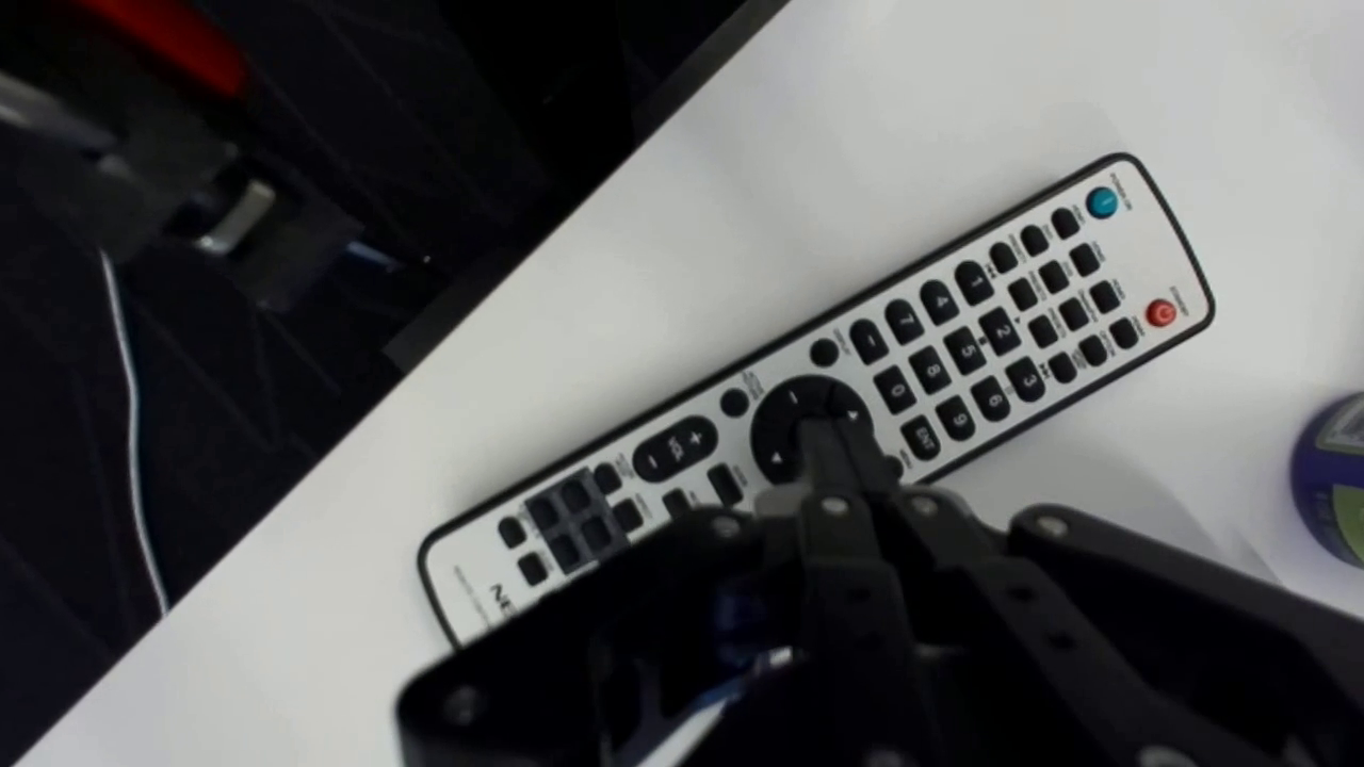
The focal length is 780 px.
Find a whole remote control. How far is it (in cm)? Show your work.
Location: (1062, 294)
Opposite edges: (448, 635), (1179, 229)
Size in the image = sqrt((1179 - 448)^2 + (635 - 229)^2) = 836 px
Actual size: about 20.5 cm
Depth = focal length * actual size / size in the image = 780 * 20.5 / 836 = 19.1 cm
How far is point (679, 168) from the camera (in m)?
0.202
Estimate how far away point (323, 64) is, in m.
0.945
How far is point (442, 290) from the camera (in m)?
0.972
